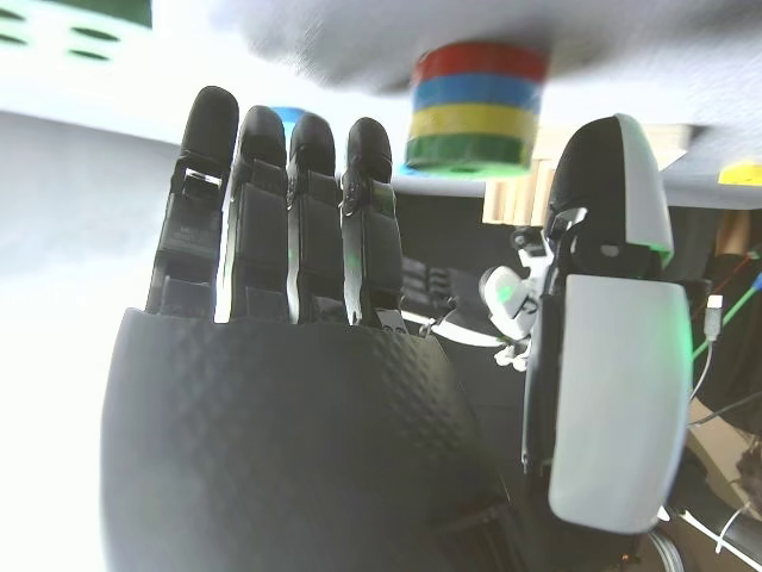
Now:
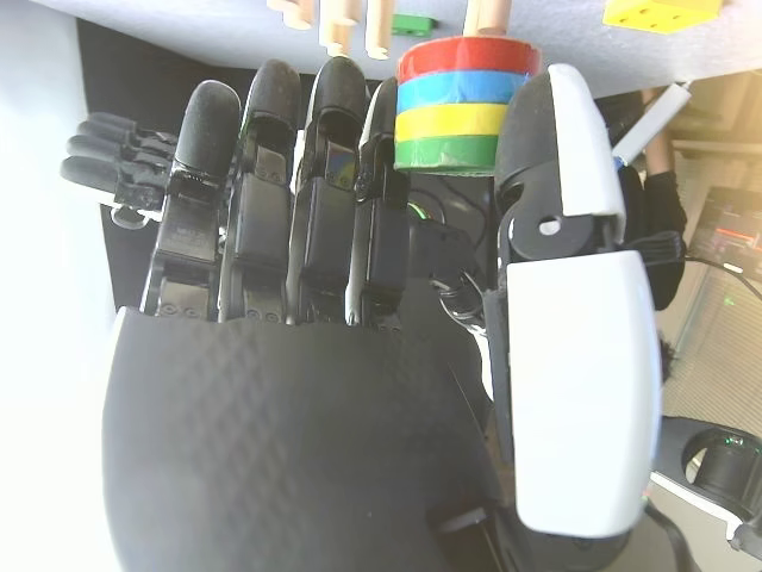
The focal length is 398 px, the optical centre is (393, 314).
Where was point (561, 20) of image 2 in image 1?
[688, 177]
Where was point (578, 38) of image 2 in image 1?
[709, 183]
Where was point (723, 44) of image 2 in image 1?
out of view
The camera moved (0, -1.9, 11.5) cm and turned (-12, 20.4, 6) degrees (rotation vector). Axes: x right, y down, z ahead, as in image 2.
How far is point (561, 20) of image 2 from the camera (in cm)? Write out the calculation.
Same point in image 1: (688, 177)
Lens distortion: too large to triangulate
Estimated depth ≈ 26.7 cm
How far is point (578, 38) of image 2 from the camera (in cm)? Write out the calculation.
Same point in image 1: (709, 183)
Lens distortion: too large to triangulate
Estimated depth ≈ 30.5 cm
